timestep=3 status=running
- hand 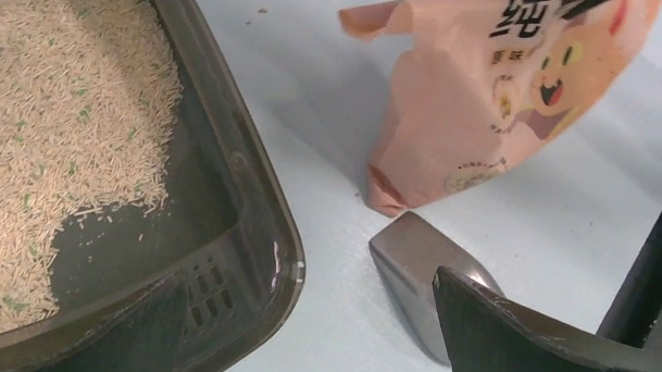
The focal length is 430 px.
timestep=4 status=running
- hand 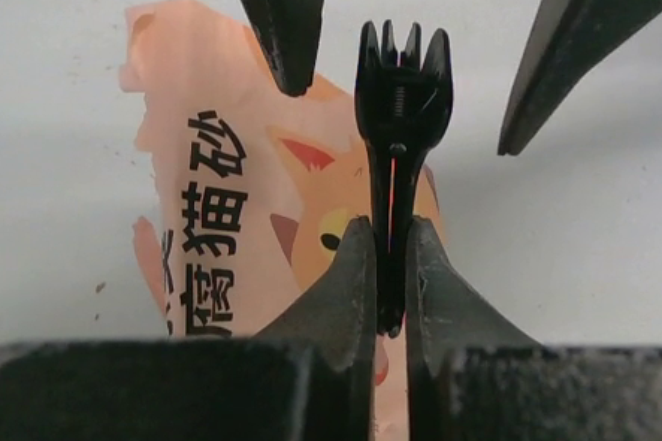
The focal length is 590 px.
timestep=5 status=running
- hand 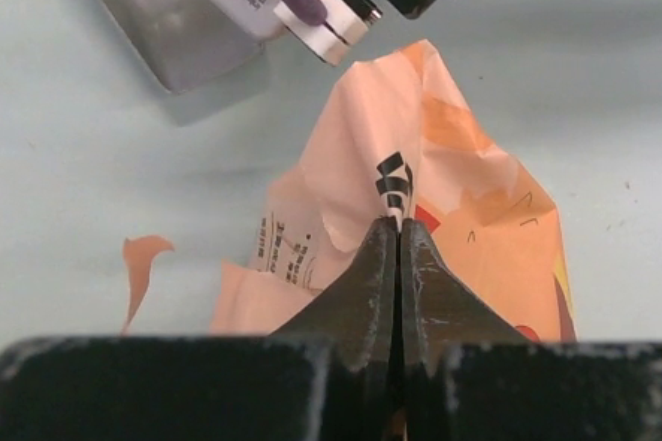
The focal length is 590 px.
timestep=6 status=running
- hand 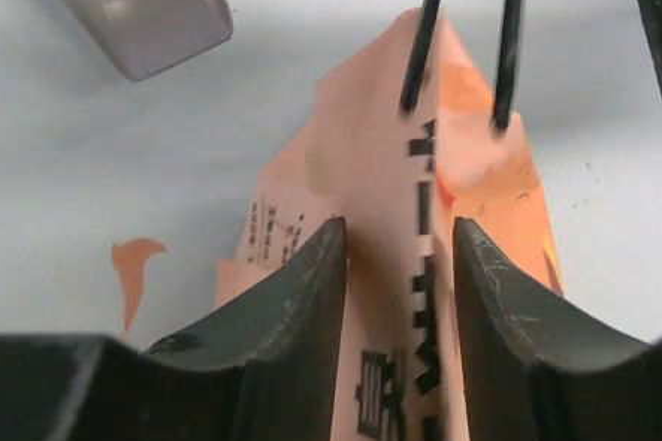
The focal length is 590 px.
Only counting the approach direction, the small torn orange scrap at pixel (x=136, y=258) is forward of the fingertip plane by 5.4 cm.
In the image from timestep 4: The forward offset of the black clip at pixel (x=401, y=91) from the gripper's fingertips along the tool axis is 1.9 cm.
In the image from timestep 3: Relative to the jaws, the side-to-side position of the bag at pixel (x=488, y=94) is 10.4 cm to the right.
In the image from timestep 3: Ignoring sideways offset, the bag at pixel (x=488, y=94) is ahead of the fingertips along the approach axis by 13.5 cm.
